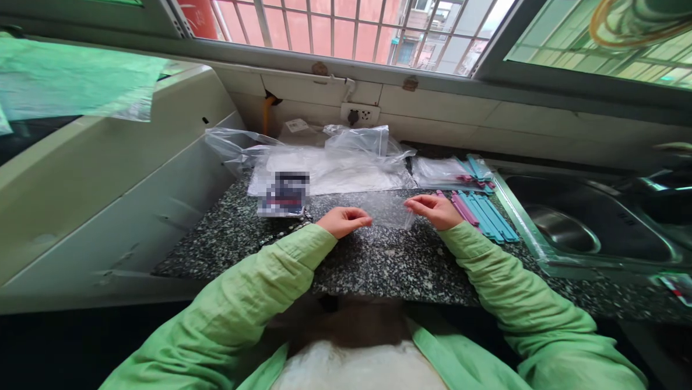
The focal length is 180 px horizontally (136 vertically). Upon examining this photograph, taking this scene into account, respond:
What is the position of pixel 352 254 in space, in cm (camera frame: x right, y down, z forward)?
(1.3, 14.3, 33.7)

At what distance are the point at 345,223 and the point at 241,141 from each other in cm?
44.3

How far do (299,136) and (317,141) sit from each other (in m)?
0.060

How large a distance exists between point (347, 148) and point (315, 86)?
1.166 feet

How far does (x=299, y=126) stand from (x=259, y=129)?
13.6 cm

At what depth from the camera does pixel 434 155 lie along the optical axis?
22.60 inches

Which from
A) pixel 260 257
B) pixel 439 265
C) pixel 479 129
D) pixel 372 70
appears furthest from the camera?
pixel 479 129

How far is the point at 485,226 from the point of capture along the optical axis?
1.239 ft

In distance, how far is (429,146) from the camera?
62.9cm

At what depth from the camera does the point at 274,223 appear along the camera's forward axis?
0.373 meters

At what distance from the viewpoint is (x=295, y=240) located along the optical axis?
0.281 m

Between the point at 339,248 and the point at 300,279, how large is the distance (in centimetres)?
9.4

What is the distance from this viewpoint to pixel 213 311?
227mm

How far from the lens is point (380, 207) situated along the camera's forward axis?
415 millimetres

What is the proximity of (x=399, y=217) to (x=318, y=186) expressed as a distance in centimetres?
20.9

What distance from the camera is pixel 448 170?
495mm

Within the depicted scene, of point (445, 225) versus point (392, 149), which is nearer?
point (445, 225)

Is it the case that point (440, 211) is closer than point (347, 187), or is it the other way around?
point (440, 211)

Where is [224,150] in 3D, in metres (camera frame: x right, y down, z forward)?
(-0.284, -0.139, 0.451)

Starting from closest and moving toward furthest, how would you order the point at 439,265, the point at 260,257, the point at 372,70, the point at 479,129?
the point at 260,257
the point at 439,265
the point at 372,70
the point at 479,129

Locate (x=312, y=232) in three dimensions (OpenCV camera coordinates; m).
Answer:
(-0.050, 0.075, 0.286)

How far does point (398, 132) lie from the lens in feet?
1.963

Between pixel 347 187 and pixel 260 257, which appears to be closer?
pixel 260 257
